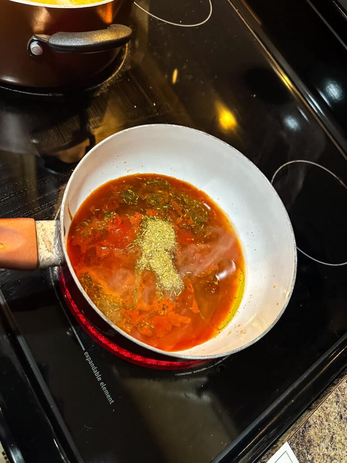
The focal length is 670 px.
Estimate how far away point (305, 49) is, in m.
0.694
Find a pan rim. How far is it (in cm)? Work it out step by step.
Location: (120, 331)
Edges: (89, 151), (255, 340)
Size in pixels = sqrt((255 - 89)**2 + (340 - 151)**2) = 252 px
Real size ~ 17.3 cm
Depth = focal length * real size / size in pixels = 670 * 17.3 / 252 = 46.0 cm
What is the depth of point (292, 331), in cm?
57.5
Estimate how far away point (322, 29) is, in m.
0.674
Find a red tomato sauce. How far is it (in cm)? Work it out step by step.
Location: (158, 259)
Edges: (91, 193), (225, 325)
Size in pixels = sqrt((225 - 91)**2 + (325 - 193)**2) = 188 px
Real size ~ 15.0 cm
Depth = focal length * real size / size in pixels = 670 * 15.0 / 188 = 53.5 cm
